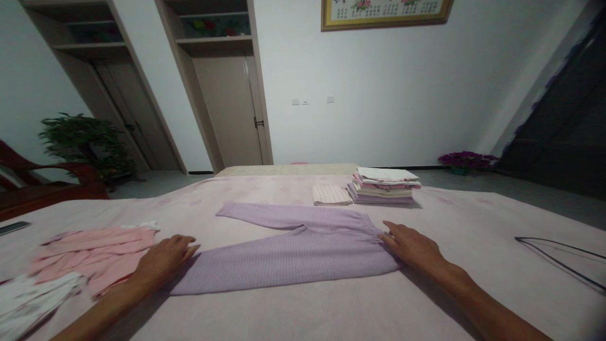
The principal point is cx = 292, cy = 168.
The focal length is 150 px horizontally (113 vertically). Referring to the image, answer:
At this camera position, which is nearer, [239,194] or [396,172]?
[396,172]

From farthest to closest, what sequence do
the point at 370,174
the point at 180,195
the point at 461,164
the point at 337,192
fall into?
the point at 461,164
the point at 180,195
the point at 337,192
the point at 370,174

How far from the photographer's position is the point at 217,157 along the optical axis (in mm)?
2202

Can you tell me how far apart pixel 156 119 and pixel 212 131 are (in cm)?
71.6

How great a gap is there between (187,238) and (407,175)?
734 mm

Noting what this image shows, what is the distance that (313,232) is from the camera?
0.44 meters

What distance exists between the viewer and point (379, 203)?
0.59 m

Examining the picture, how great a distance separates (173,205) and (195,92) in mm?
1877

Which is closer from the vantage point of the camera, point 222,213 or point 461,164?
point 222,213

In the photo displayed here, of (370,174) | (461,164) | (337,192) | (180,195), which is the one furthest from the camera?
(461,164)

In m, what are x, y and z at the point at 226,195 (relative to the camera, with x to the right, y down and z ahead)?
(-0.315, 0.170, 0.703)

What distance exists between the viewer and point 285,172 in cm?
96.7

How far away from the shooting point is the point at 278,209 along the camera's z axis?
0.57 meters

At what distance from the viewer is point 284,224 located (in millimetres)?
476

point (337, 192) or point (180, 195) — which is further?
point (180, 195)

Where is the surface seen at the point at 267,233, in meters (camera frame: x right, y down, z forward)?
(-0.077, 0.260, 0.448)

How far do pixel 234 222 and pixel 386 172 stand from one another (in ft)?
2.02

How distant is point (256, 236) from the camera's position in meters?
0.44

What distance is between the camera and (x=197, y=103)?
1.76 meters

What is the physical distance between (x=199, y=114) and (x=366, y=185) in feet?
6.96

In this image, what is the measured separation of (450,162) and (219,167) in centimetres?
325.7

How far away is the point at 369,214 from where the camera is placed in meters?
0.52

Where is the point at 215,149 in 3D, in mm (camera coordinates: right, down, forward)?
(-1135, -376, 2168)
